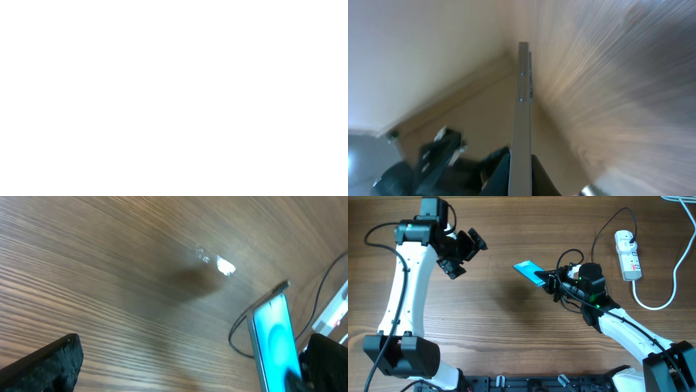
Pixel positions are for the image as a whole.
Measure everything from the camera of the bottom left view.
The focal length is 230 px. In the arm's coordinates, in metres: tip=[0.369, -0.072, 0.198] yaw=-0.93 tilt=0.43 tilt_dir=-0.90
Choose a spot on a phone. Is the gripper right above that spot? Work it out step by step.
Phone: at (275, 339)
Going straight down, the gripper lands at: (119, 221)
Error right in the image: about 0.118 m
Error up in the image: about -0.094 m
Image right, in the arm's axes = (cos(yaw), sin(yaw)) = (cos(-0.93), sin(-0.93)) = (0.598, -0.802)
Image up, in the arm's axes = (-sin(yaw), cos(yaw)) = (0.802, 0.598)
Move = error right * image right + error up * image up = 0.118 * (0.598, -0.802) + (-0.094) * (0.802, 0.598) = (-0.005, -0.151) m
New position = tip + move = (0.369, -0.072) + (-0.005, -0.151) = (0.364, -0.223) m
Distance to move = sqrt((-0.005)^2 + (-0.151)^2) = 0.151 m
Lined up (within 0.02 m)? 0.151 >= 0.02, so no
